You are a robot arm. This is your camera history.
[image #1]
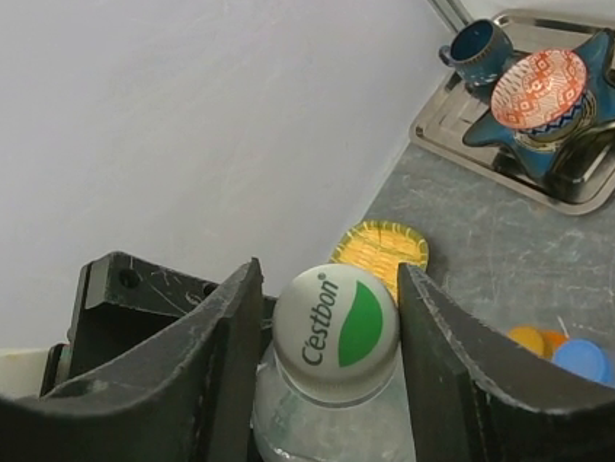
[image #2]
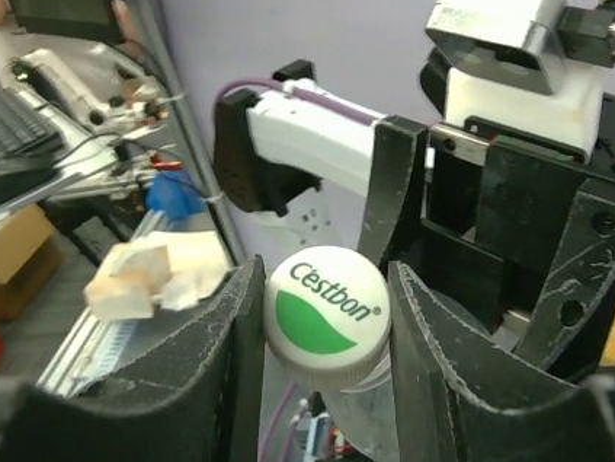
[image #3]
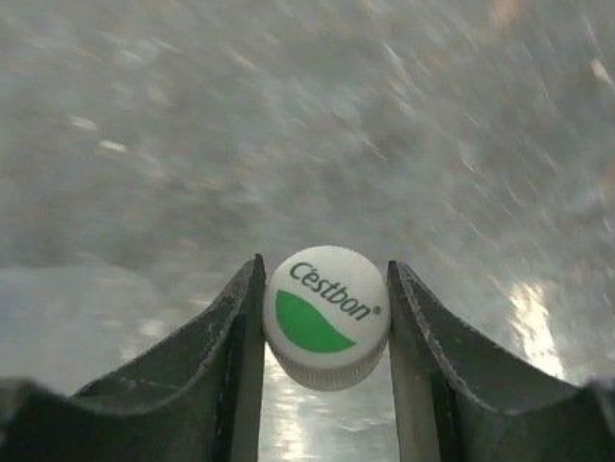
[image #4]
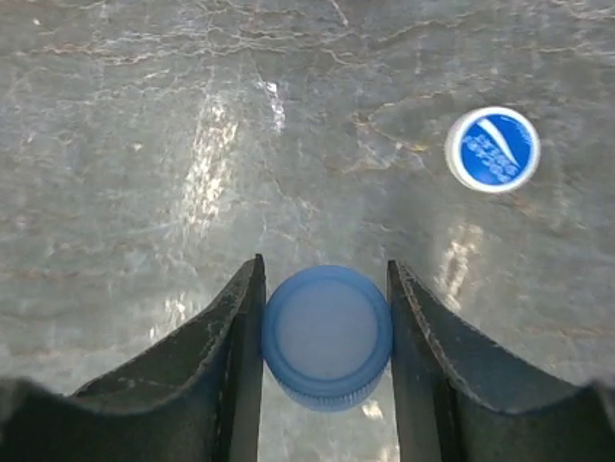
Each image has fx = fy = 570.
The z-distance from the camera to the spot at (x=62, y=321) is 23.6 cm.
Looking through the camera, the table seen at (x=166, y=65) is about 21.6 cm away.
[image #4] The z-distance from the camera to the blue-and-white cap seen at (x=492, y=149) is 18.9 cm.
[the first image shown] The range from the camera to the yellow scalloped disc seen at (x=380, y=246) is 78.4 cm.
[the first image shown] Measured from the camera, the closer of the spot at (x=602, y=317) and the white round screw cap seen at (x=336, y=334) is the white round screw cap seen at (x=336, y=334).
